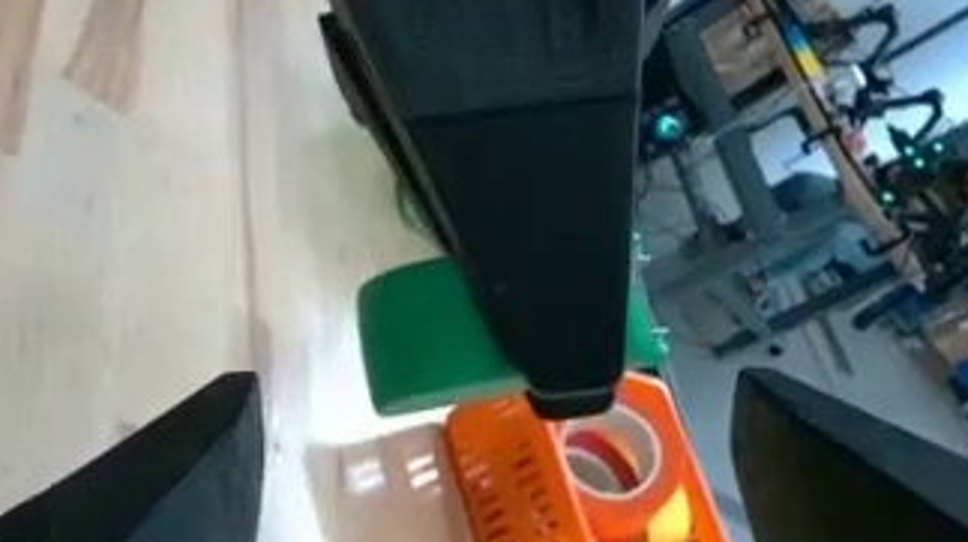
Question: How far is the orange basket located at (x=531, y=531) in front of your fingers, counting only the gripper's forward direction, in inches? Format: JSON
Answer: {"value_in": 9.2}

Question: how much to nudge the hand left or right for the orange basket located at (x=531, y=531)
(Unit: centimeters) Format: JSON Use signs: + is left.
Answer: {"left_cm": -3.0}

